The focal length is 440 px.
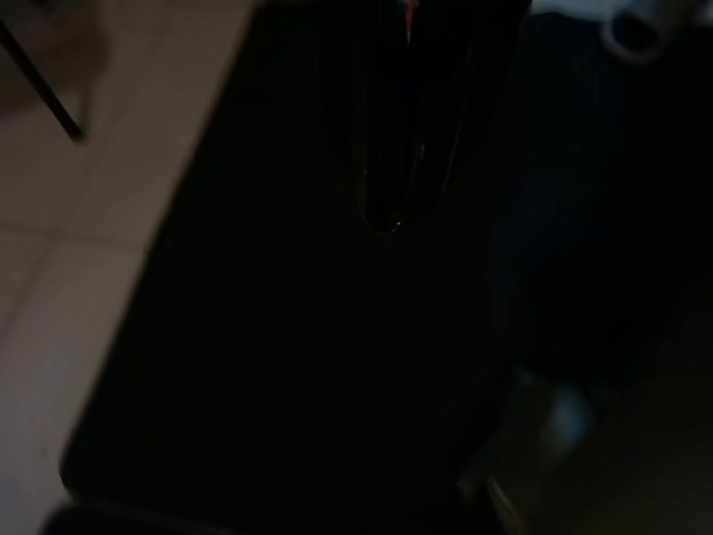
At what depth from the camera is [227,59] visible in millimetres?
782

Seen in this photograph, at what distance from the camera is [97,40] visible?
32.84 inches

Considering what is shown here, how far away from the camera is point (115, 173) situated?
755 mm

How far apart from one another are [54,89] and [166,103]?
22.9cm

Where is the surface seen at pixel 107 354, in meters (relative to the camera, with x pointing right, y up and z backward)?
(-0.346, -0.111, -0.610)

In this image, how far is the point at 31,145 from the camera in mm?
789

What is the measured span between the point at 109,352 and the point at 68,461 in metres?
0.142

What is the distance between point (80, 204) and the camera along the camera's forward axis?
0.753 meters

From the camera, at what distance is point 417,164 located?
7.7 centimetres

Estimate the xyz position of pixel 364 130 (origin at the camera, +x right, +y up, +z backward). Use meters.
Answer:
(0.001, 0.023, -0.072)

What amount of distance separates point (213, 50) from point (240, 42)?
0.055m

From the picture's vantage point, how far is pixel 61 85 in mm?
812

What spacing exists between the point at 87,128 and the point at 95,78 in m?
0.104

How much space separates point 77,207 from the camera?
0.751 metres

